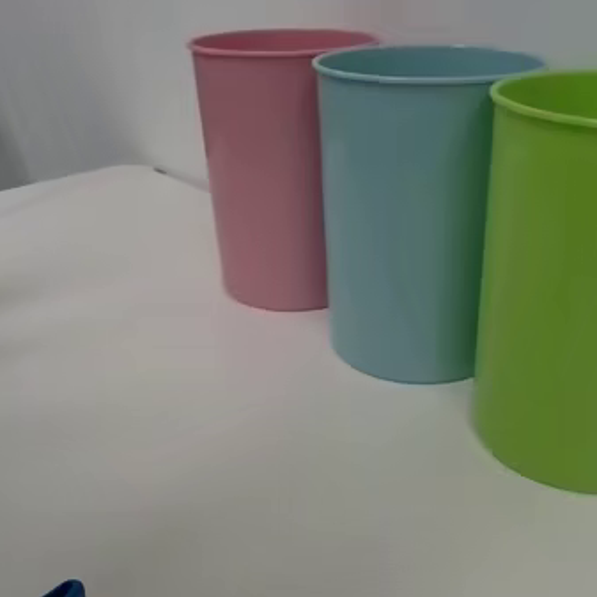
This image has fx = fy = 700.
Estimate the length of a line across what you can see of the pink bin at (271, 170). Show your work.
True size ≈ 26.3 cm
Opposite edges: (284, 31), (284, 310)
Size in pixels = 310 - 31 = 279 px
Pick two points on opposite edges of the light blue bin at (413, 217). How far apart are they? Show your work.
True size ≈ 26.6 cm
Opposite edges: (428, 46), (428, 383)
Size in pixels = 383 - 46 = 337 px
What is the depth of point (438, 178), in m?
0.456
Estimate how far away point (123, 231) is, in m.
0.840
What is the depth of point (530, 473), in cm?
44.7
